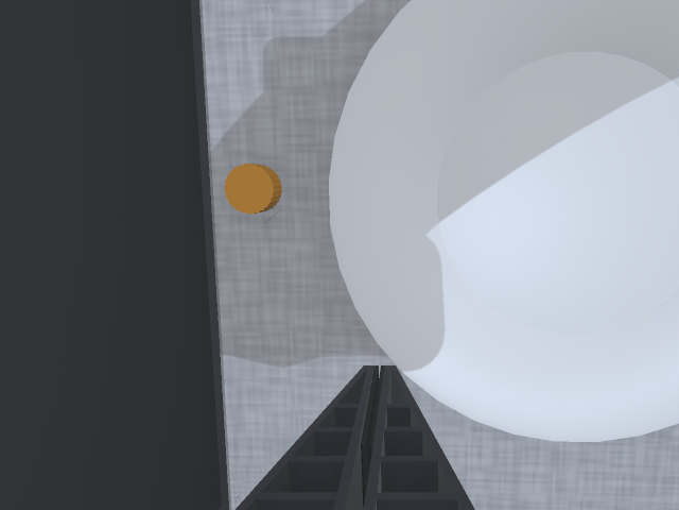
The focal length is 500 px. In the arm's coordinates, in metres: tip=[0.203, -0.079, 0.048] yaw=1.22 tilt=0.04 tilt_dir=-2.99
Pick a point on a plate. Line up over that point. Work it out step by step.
Plate: pixel (590, 203)
Where the gripper would land: (392, 325)
Gap right in the picture ≈ 0.083 m
Gap up in the picture ≈ 0.050 m
Picture right, in the arm's axes = (cos(yaw), sin(yaw)) = (cos(1.22), sin(1.22)) = (0.344, 0.939)
Picture up, in the arm's axes = (-sin(yaw), cos(yaw)) = (-0.939, 0.344)
Move = gap right × picture right + gap up × picture up = 0.083 × (0.344, 0.939) + 0.050 × (-0.939, 0.344) = (-0.018, 0.095) m
Target = tip + move = (0.203, -0.079) + (-0.018, 0.095) = (0.185, 0.016) m
Length of the move = √((-0.018)² + 0.095²) = 0.097 m
Already lined up (within 0.02 m)? 0.097 ≥ 0.02, so no
